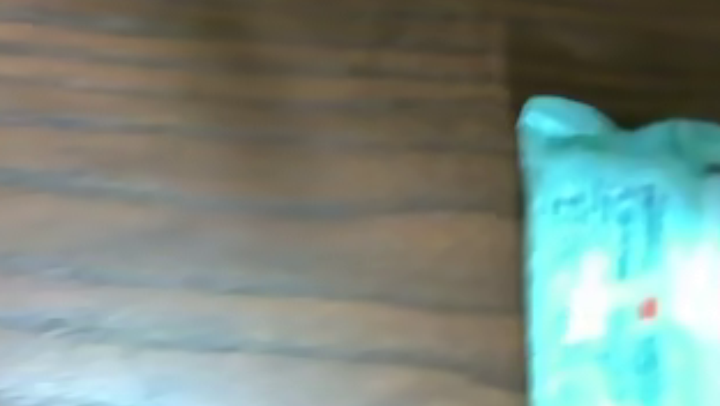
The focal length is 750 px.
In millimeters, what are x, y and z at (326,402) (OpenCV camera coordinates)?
(-7, 48, 184)

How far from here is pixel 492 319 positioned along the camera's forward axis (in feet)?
0.613

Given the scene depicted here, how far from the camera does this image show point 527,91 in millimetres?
181

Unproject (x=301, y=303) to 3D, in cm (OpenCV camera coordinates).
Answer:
(-1.3, 2.4, 18.0)

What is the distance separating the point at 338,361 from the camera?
183 mm

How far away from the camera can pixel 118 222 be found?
172 millimetres

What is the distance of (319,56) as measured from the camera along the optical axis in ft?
0.568

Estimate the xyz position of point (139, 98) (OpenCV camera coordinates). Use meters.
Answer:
(-0.045, -0.022, 0.169)

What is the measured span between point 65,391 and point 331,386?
0.188 feet

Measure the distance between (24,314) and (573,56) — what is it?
0.451ft

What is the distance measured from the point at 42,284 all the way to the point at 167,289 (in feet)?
0.081

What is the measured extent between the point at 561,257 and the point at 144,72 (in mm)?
99

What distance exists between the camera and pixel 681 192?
0.157m

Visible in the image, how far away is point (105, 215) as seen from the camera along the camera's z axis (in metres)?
0.171

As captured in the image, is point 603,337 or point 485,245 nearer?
point 603,337

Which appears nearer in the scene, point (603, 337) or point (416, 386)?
point (603, 337)

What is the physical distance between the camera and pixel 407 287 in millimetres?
183

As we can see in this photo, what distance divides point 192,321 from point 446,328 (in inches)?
2.34

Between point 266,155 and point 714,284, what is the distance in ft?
0.343

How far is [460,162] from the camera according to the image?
0.593 feet
